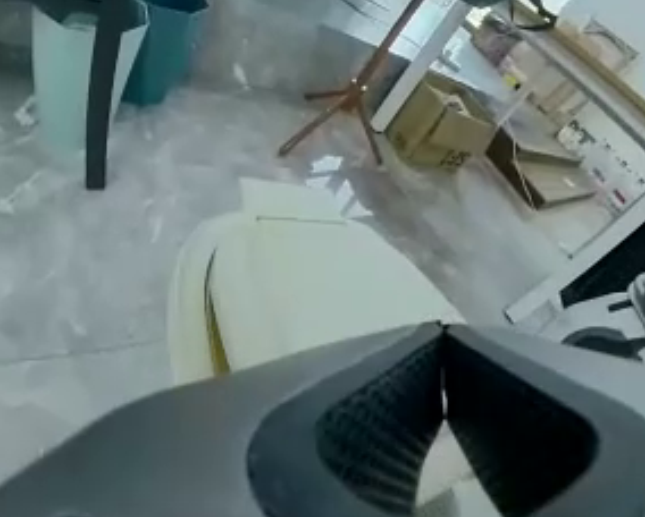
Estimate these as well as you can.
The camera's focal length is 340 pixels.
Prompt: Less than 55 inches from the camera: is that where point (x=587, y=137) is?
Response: No.

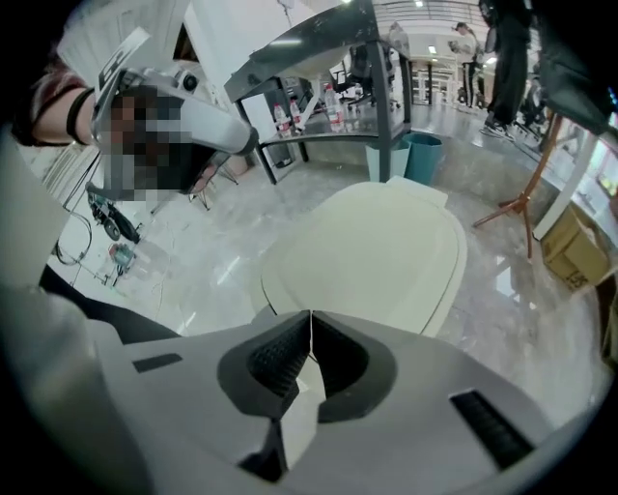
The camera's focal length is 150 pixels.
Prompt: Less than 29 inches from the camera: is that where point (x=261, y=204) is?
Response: No.

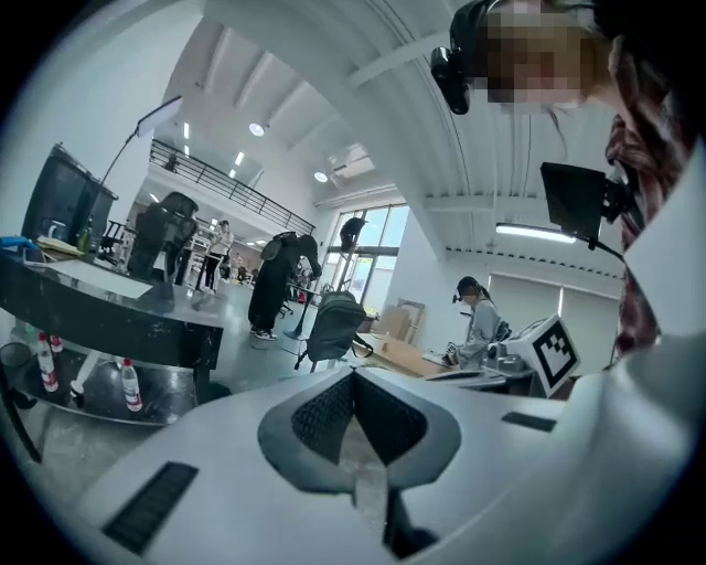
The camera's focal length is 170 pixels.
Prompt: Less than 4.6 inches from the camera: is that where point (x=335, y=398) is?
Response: Yes.

